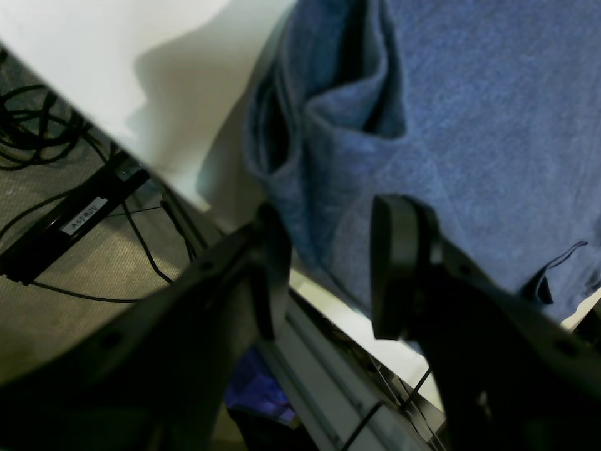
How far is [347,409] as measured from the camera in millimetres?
265

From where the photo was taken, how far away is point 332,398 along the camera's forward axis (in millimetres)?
273

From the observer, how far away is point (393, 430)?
0.248 m

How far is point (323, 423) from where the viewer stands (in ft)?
0.883

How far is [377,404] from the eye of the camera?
25.8cm

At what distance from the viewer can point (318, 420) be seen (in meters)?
0.272
